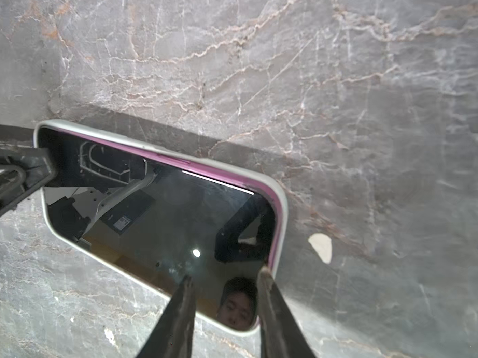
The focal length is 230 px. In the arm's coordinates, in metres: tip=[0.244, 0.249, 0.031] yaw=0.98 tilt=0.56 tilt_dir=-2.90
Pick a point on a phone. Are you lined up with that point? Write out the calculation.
Phone: at (165, 213)
Spot straight below the gripper: (238, 264)
Gap right in the image ≈ -0.040 m
Gap up in the image ≈ 0.019 m
Image right, in the arm's axes = (cos(yaw), sin(yaw)) = (cos(0.98), sin(0.98)) = (0.557, 0.830)
Image up, in the arm's axes = (-sin(yaw), cos(yaw)) = (-0.830, 0.557)
Move = gap right · image right + gap up · image up = -0.040 · (0.557, 0.830) + 0.019 · (-0.830, 0.557) = (-0.038, -0.023) m
New position = tip + move = (0.244, 0.249) + (-0.038, -0.023) = (0.206, 0.226) m
Distance to move = √((-0.038)² + (-0.023)²) = 0.044 m
Lined up (within 0.02 m)? 0.044 ≥ 0.02, so no
